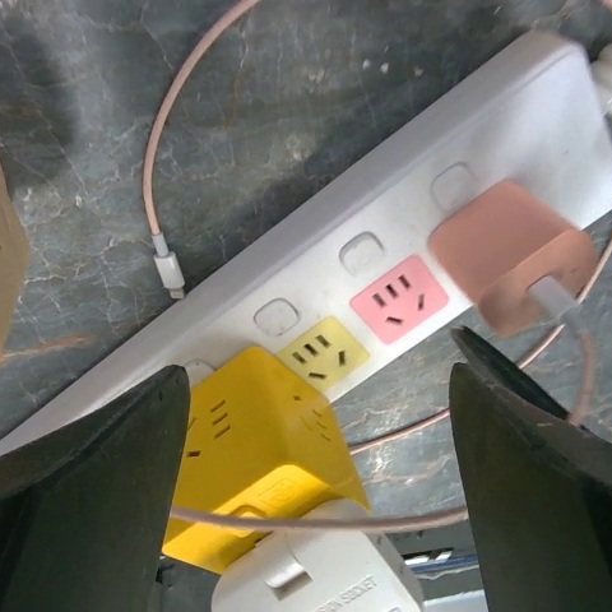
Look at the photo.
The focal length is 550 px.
The yellow adapter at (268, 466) right or left of gripper?
[A] right [B] left

B

Would you say the white plug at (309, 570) or the white socket strip is farther from the gripper's fingertips?
[A] the white plug [B] the white socket strip

B

Should the yellow adapter go down or up in the frame in order to reach the white plug?
[A] up [B] down

B

